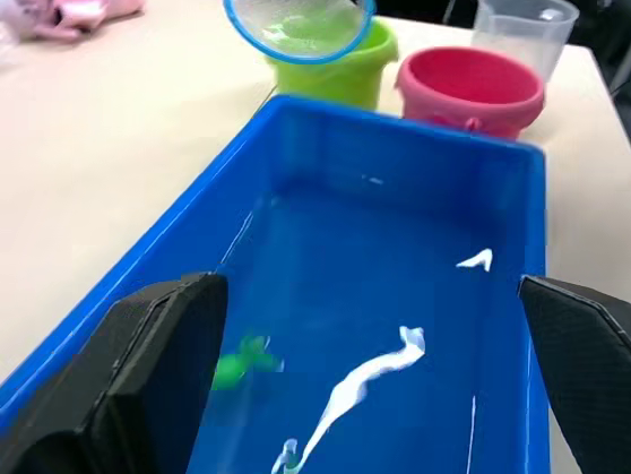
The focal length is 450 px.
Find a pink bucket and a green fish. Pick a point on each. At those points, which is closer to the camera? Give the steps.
Pink bucket: pixel (433, 77), depth ≈ 35.5 cm
Green fish: pixel (252, 354), depth ≈ 21.8 cm
Comparison: 21.8 < 35.5
Closer to the camera: green fish
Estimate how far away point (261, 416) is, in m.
0.20
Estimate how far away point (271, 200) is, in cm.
31.2
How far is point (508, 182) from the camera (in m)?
0.28
